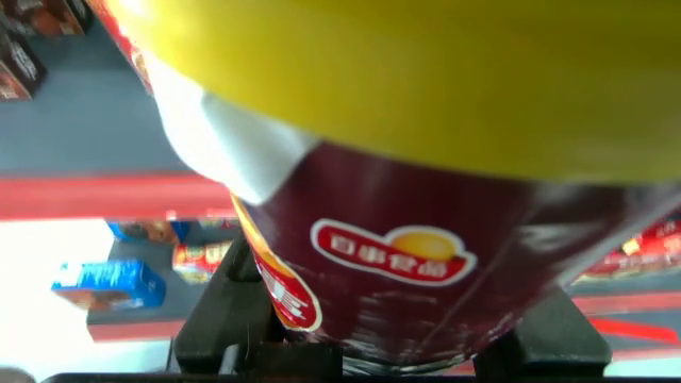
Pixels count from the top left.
The point at 148,194 vs the point at 544,329: is the first one farther from the camera? -> yes
From the camera, how far is the point at 112,62? -> around 0.346 m
Camera distance of the point at 59,194? -> around 0.269 m
